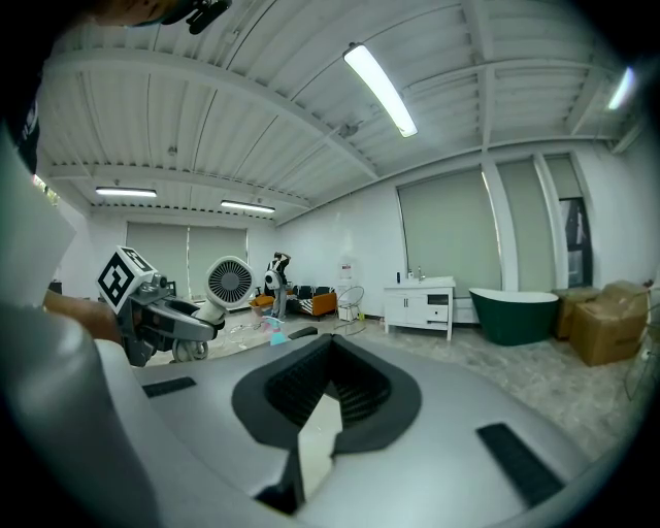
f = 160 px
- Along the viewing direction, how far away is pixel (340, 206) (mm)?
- 3424 mm
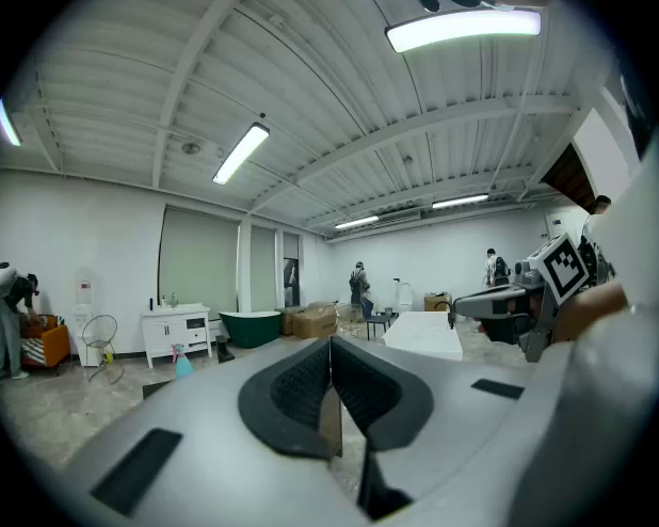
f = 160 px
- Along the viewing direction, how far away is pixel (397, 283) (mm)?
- 4392 mm
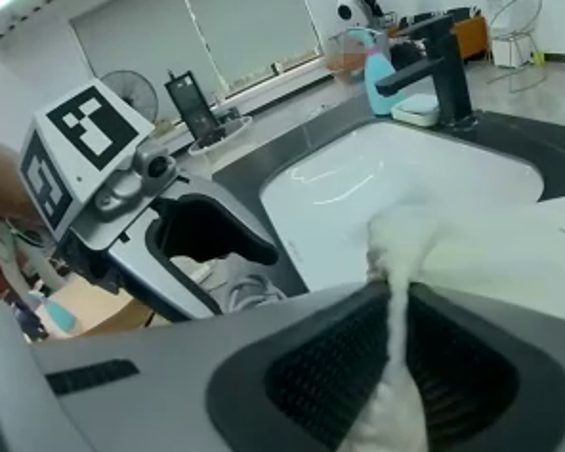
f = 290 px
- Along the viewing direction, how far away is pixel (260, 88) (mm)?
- 4437 mm
